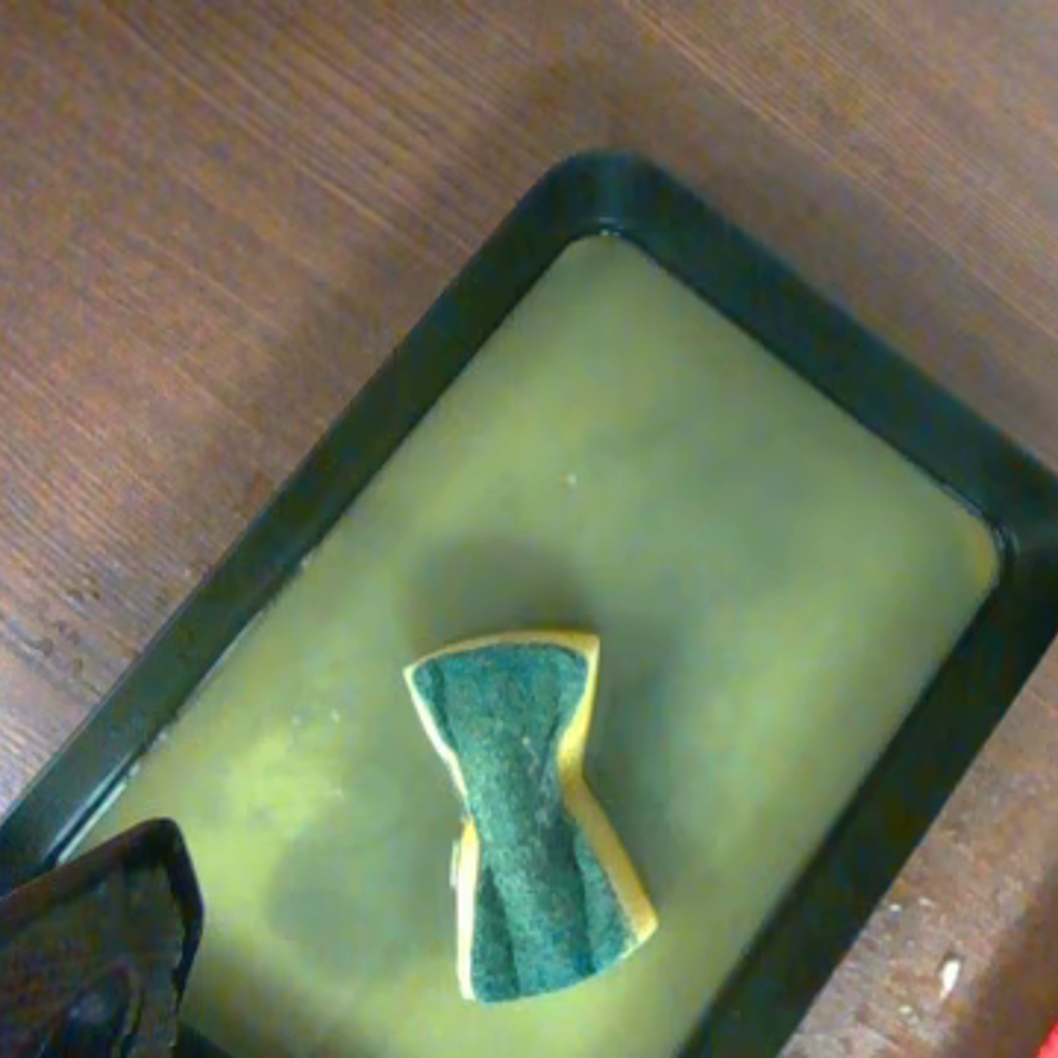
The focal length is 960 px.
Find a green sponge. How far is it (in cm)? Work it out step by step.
Location: (556, 915)
Edge pixels: (501, 635), (564, 985)
Apparent size = sqrt((564 - 501)^2 + (985 - 635)^2) = 356 px
Actual size ≈ 9.3 cm
Depth = focal length * actual size / apparent size = 960 * 9.3 / 356 = 25.1 cm
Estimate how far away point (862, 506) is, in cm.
30.3
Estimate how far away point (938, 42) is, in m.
0.33
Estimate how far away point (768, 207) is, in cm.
31.6
